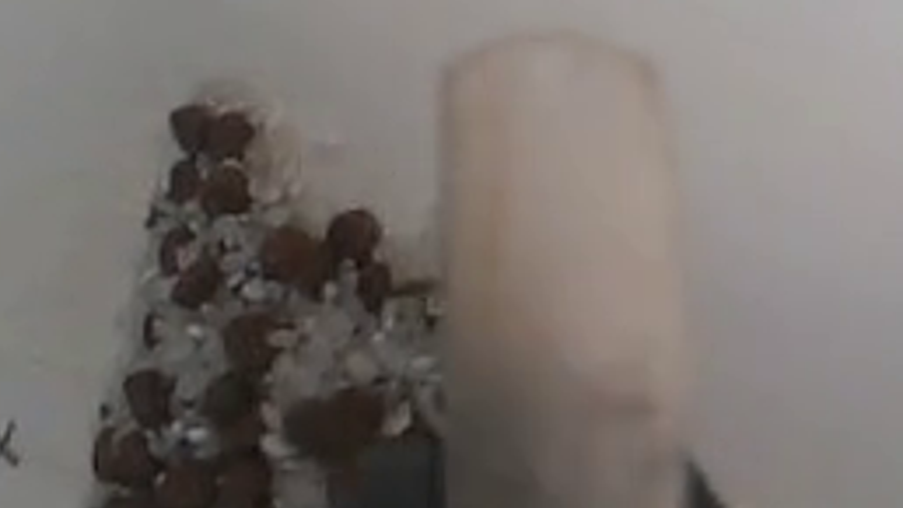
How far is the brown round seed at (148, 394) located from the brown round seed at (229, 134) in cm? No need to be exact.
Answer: 4 centimetres.
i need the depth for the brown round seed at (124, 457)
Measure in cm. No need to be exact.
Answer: 25 centimetres.
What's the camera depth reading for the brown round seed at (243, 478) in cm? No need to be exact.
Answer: 23 centimetres.
